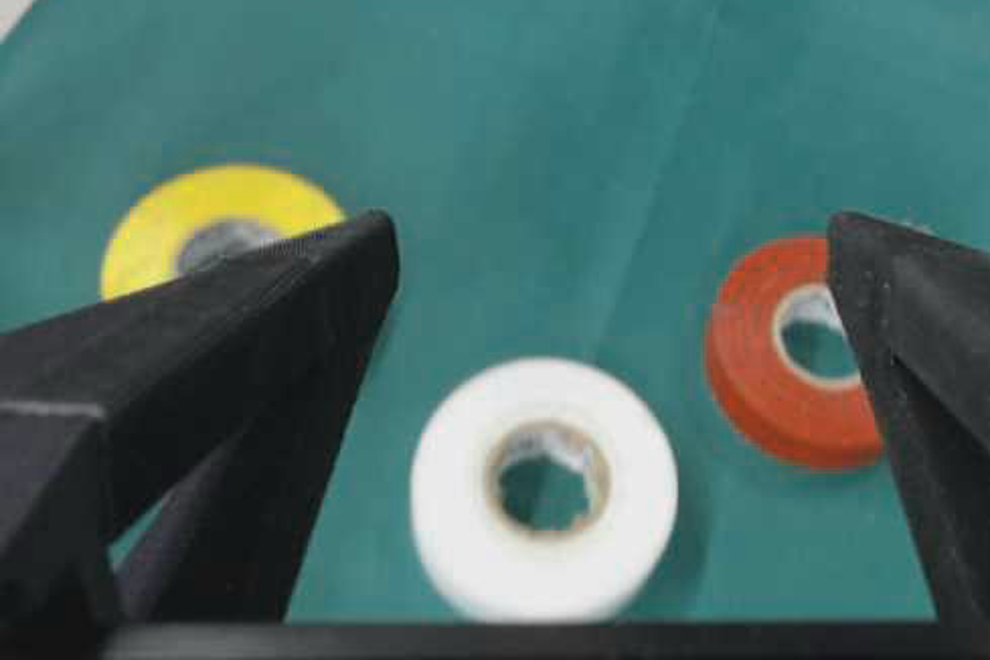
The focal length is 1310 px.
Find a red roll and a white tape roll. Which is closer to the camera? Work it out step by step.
Red roll: pixel (802, 418), depth: about 39.0 cm
White tape roll: pixel (501, 569), depth: about 35.1 cm
Comparison: 35.1 < 39.0
Answer: white tape roll
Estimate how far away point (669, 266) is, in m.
0.435
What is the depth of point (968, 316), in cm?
10.9
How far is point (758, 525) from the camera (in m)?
0.388
